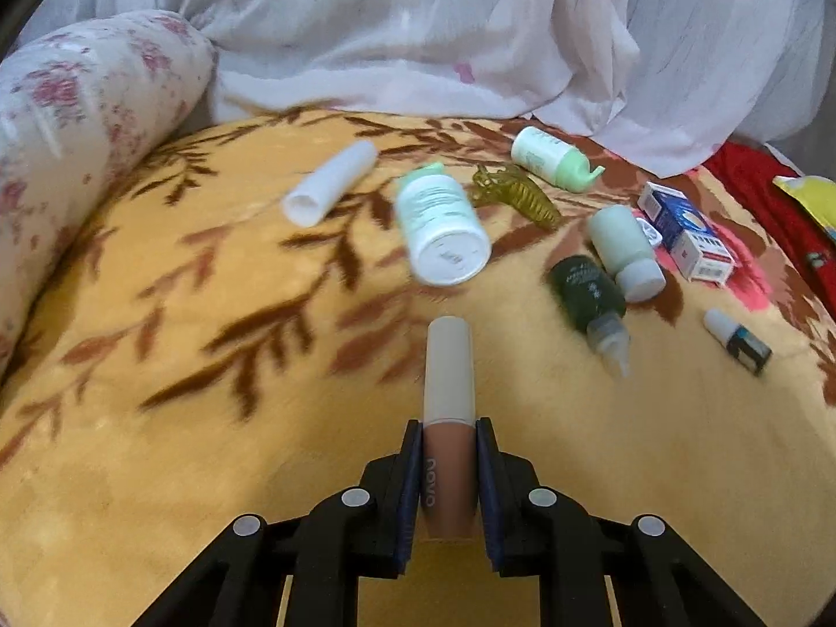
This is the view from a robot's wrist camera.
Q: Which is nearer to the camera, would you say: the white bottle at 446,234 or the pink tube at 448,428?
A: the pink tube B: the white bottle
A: A
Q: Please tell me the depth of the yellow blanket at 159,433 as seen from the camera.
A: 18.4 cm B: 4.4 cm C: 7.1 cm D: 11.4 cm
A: D
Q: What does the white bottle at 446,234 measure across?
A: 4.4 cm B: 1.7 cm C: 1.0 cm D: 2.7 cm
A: A
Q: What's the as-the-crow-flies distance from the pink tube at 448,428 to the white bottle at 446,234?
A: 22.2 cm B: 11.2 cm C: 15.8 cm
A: B
